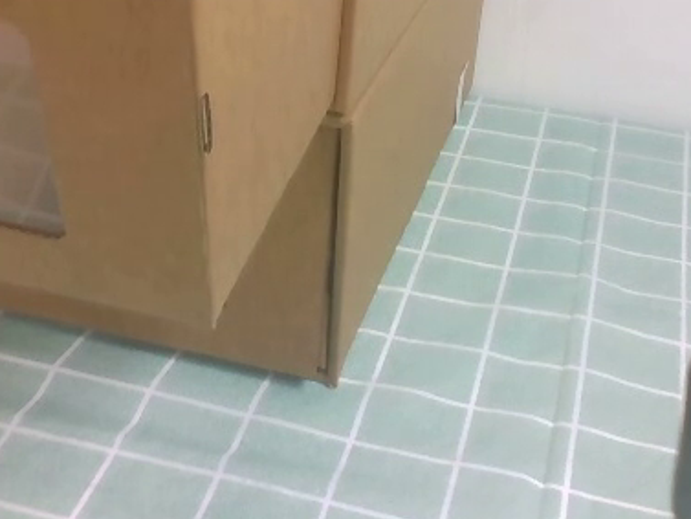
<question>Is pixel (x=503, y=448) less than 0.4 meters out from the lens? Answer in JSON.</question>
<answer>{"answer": false}</answer>
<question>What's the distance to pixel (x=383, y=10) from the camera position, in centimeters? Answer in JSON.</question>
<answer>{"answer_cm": 44.7}</answer>
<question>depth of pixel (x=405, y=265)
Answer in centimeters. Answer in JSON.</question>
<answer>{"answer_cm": 60.6}</answer>
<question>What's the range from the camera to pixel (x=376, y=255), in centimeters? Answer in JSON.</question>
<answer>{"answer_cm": 55.6}</answer>
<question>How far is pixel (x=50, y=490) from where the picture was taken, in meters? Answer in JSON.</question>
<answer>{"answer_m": 0.458}</answer>
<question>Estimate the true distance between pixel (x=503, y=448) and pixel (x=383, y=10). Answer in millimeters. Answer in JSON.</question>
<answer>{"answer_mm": 198}</answer>
